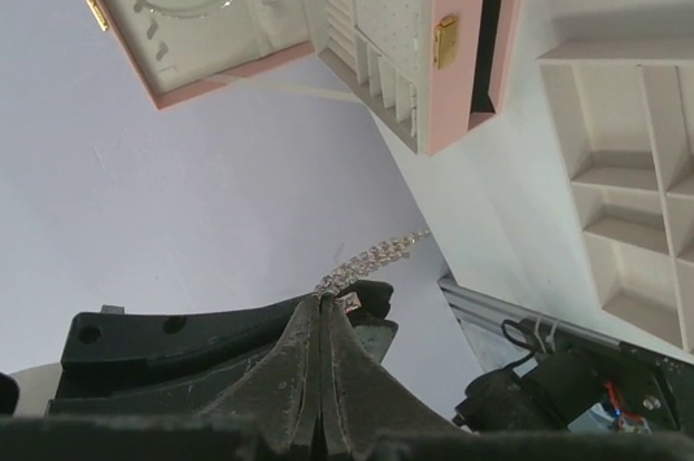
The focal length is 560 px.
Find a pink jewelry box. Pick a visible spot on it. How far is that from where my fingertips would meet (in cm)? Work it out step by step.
Where the fingertips would meet: pixel (320, 309), depth ≈ 14.9 cm
Pink jewelry box: pixel (219, 5), depth ≈ 49.1 cm
Ahead = object depth - fingertip depth = 49.1 - 14.9 = 34.2 cm
Right of the fingertips ≈ -9.2 cm
Down from the fingertips ≈ -22.9 cm
Straight-line distance = √(ahead² + right² + down²) = √(34.2² + (-9.2)² + (-22.9)²) = 42.2 cm
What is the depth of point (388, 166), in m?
0.813
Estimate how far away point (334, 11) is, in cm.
48.7
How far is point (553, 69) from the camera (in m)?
0.366
